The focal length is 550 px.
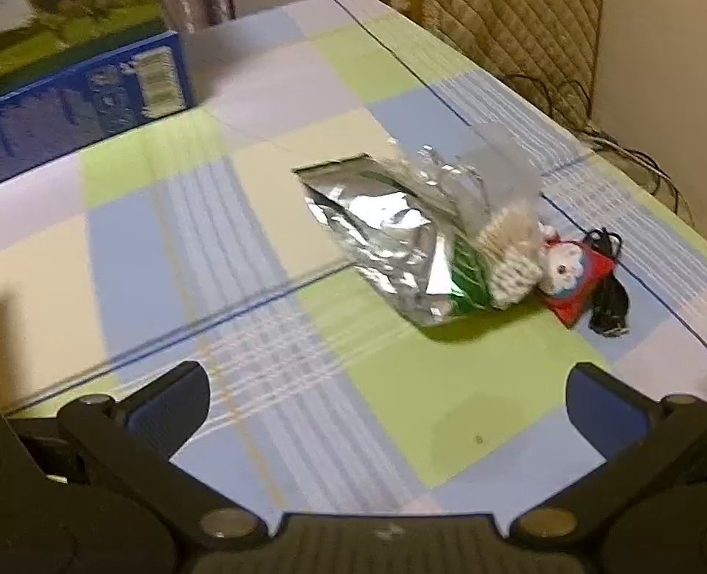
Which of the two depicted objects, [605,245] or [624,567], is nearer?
[624,567]

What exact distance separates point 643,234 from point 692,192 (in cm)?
61.8

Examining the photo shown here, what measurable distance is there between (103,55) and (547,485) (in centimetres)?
51.5

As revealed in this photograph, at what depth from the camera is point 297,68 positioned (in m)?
0.585

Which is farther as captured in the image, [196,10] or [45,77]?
[196,10]

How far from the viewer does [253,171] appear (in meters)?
0.477

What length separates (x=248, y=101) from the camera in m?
0.547

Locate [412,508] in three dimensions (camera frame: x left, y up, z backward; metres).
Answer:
(-0.032, -0.126, -0.292)

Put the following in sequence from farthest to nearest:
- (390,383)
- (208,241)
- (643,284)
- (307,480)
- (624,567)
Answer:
(208,241) → (643,284) → (390,383) → (307,480) → (624,567)

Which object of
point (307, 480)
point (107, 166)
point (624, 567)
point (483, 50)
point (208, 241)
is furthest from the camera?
point (483, 50)

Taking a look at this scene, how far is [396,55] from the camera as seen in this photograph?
594 millimetres

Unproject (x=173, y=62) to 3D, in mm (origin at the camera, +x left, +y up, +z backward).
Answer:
(183, 220, -494)

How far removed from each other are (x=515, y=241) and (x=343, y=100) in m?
0.278

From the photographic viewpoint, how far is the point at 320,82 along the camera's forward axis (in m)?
0.561

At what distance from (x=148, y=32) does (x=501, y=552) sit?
535 millimetres

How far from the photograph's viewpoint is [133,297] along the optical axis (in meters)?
0.395

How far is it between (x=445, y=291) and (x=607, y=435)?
0.784 ft

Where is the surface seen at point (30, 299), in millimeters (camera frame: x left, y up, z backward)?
(266, -15, -394)

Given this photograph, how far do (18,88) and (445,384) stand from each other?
464 millimetres

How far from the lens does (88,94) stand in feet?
1.545

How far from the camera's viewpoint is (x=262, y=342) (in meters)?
0.370

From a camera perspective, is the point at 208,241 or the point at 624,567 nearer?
the point at 624,567

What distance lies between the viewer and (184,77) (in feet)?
1.675
